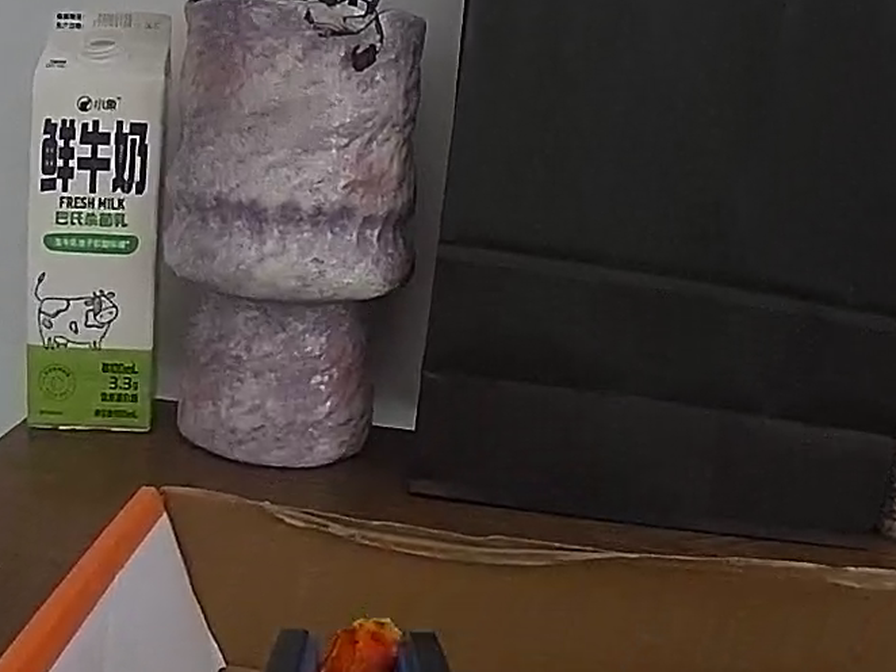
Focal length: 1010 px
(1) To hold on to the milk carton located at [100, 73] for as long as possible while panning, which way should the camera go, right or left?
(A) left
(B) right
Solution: A
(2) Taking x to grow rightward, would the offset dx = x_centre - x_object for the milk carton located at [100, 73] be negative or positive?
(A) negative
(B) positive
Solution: B
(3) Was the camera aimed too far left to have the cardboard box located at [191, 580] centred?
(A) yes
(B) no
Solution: B
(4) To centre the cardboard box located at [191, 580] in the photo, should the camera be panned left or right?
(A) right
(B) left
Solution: B
